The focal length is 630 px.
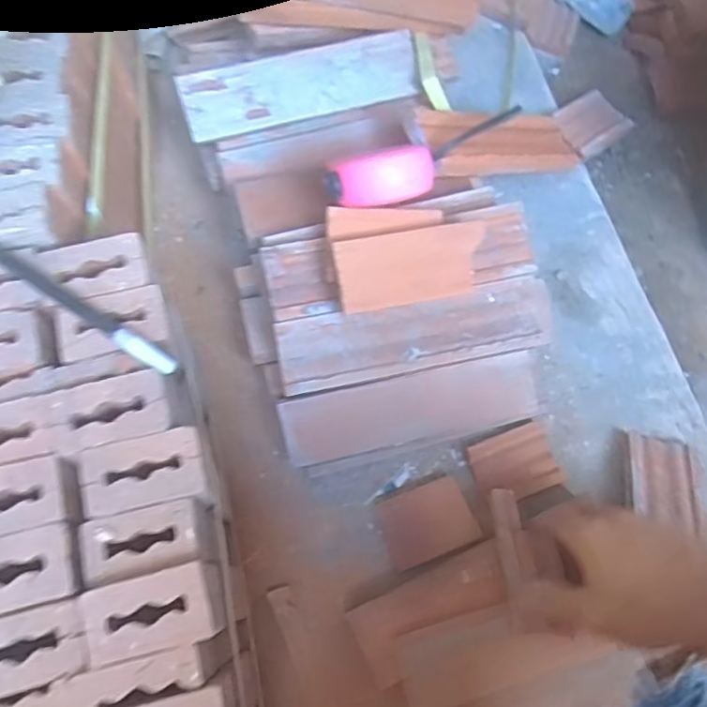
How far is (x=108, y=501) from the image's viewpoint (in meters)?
0.339

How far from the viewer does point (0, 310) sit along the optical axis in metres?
0.376

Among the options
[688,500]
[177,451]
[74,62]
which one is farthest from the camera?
[688,500]

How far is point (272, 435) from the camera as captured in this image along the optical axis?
0.587 m

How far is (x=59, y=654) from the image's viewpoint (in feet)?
1.026

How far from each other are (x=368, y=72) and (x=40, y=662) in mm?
545

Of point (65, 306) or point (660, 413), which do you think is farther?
point (660, 413)

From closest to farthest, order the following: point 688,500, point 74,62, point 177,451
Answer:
point 177,451
point 74,62
point 688,500

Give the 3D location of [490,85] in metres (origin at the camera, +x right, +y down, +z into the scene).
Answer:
(0.156, -0.304, 0.718)

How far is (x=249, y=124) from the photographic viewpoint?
1.974ft

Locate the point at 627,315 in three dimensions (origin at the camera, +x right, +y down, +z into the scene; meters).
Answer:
(0.278, -0.039, 0.641)

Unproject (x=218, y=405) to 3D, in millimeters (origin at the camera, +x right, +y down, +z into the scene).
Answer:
(-127, 49, 595)

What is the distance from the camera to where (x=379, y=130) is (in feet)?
2.039

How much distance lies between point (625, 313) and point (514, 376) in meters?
0.159

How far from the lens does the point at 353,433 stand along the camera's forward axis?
0.566m

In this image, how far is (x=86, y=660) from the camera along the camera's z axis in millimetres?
311

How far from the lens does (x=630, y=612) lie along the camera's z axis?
1.299 feet

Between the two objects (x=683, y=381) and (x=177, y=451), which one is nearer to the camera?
(x=177, y=451)

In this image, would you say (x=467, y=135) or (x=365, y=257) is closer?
(x=365, y=257)

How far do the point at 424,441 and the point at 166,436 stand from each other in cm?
29.1

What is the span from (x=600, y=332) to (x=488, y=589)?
0.287 m

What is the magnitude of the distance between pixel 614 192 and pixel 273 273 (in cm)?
40.5

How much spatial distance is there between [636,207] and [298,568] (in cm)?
51.8
